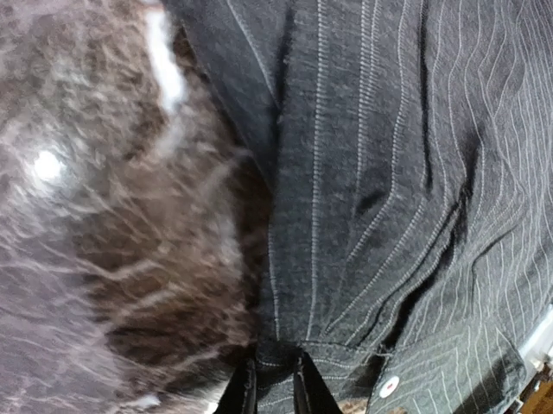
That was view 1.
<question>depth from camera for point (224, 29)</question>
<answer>60 mm.</answer>
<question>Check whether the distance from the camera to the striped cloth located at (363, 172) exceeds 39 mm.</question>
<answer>Yes.</answer>
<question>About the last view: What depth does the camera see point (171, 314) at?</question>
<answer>78 mm.</answer>
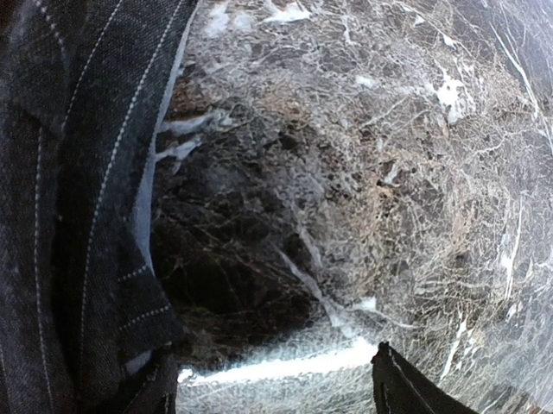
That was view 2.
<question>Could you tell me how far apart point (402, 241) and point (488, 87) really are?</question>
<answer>118 mm.</answer>
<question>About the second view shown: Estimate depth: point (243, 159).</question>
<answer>99 mm.</answer>
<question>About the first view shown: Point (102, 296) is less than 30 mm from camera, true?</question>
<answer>No.</answer>
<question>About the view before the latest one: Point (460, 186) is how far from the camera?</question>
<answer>98 mm.</answer>
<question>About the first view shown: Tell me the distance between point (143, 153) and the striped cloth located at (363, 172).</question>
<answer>58 mm.</answer>
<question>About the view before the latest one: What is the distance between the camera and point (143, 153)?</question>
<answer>64 mm.</answer>
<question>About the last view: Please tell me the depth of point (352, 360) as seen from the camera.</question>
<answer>116 mm.</answer>
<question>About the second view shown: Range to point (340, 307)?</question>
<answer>112 mm.</answer>
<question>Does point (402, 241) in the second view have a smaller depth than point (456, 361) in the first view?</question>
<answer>Yes.</answer>
